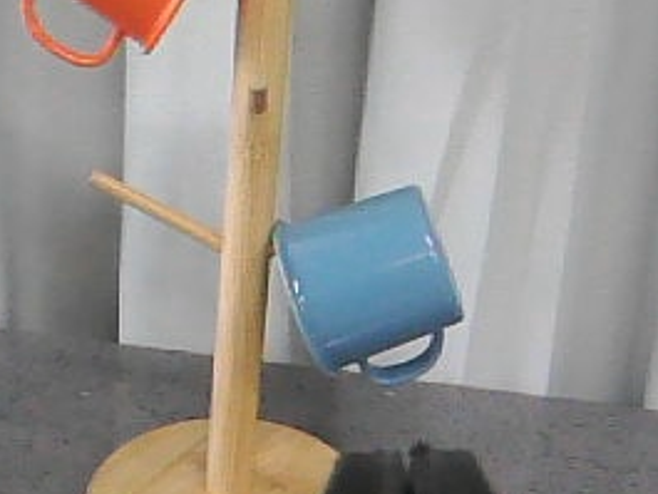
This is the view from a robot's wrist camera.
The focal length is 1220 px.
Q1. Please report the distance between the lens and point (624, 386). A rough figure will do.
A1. 73 cm

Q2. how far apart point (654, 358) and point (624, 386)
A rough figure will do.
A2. 3 cm

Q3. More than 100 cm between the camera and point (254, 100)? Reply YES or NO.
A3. NO

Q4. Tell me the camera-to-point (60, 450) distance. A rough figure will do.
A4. 63 cm

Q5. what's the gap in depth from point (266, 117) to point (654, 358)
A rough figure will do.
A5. 20 cm

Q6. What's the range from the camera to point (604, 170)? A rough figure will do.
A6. 67 cm

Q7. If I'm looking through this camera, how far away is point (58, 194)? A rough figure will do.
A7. 75 cm

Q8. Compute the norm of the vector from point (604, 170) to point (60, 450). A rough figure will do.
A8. 33 cm

